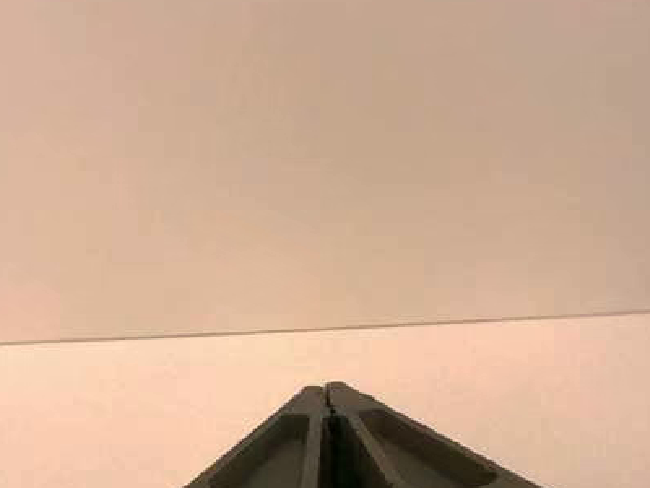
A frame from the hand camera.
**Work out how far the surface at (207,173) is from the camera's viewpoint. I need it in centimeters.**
61.5cm

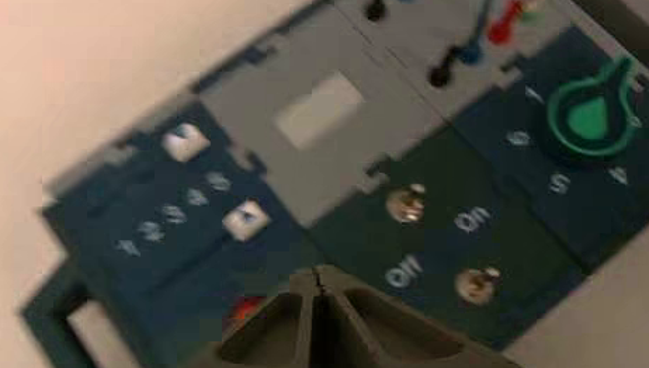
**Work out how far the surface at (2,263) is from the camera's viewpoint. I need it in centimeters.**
39.9cm

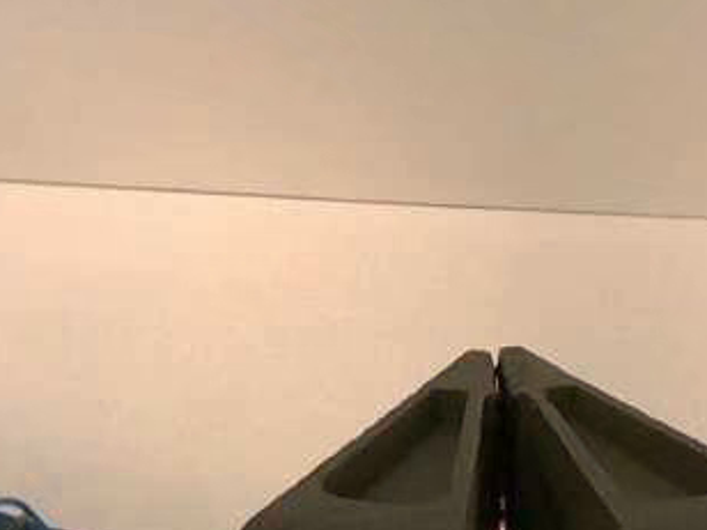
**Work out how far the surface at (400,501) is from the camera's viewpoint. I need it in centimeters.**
8.9cm

